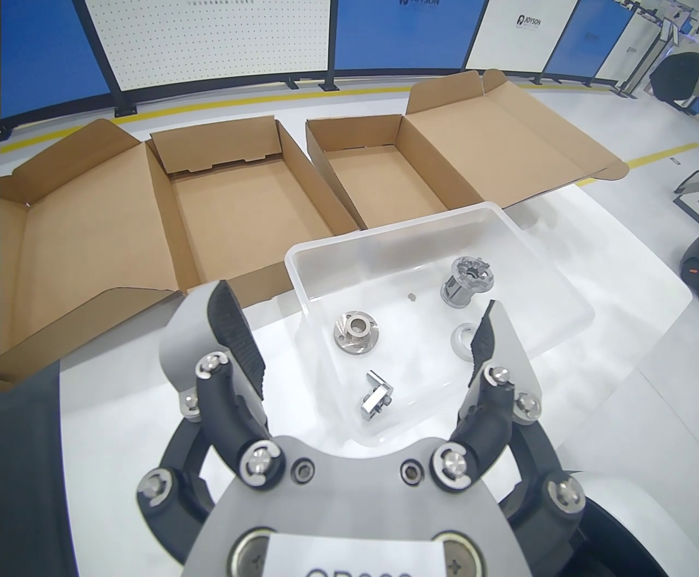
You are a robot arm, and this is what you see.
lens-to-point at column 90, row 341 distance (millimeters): 296
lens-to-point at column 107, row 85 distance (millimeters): 1296
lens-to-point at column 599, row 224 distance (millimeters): 526
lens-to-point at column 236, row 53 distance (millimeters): 1510
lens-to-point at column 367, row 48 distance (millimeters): 1798
